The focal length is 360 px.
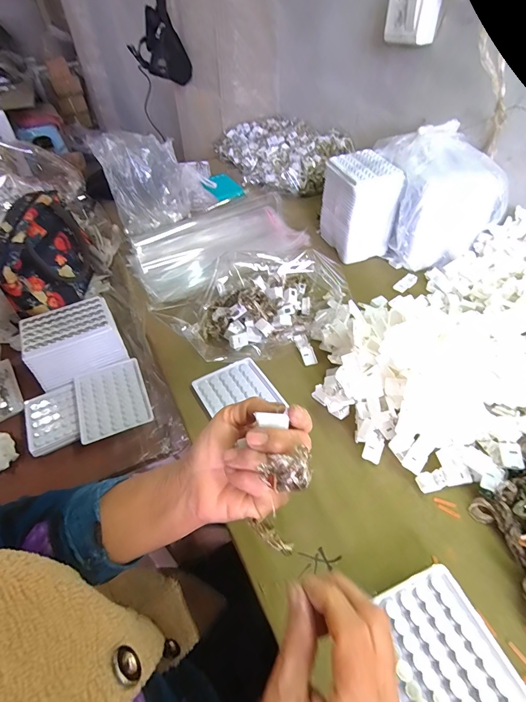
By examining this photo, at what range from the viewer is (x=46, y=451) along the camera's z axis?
475 millimetres

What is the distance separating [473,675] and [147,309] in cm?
58.5

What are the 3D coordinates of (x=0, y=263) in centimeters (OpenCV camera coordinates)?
(-38.7, -12.9, 52.6)

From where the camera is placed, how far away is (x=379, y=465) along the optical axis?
410 millimetres

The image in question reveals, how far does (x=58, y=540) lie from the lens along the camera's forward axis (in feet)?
0.970

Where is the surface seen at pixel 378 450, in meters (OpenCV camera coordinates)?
(0.134, 0.116, 0.415)

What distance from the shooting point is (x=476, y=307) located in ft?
1.911

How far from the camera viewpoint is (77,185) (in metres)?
0.876

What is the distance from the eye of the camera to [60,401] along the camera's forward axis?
520 mm

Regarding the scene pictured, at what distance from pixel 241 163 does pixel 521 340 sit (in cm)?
82.3

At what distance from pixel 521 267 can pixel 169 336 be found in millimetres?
572

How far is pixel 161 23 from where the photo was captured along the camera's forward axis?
1.033 metres

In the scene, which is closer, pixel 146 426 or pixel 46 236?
pixel 146 426

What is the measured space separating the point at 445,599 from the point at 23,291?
0.652 m

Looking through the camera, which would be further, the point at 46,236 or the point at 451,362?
the point at 46,236

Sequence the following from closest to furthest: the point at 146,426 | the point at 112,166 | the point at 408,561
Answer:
the point at 408,561
the point at 146,426
the point at 112,166

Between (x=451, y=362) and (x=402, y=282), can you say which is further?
(x=402, y=282)

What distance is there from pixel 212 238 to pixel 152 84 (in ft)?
2.533

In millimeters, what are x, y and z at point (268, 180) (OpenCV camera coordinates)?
(15, -427, 893)

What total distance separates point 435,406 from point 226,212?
61.4 cm

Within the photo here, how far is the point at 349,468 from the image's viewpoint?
412 millimetres

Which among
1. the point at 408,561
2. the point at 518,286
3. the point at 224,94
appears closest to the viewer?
the point at 408,561

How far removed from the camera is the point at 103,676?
0.222 metres
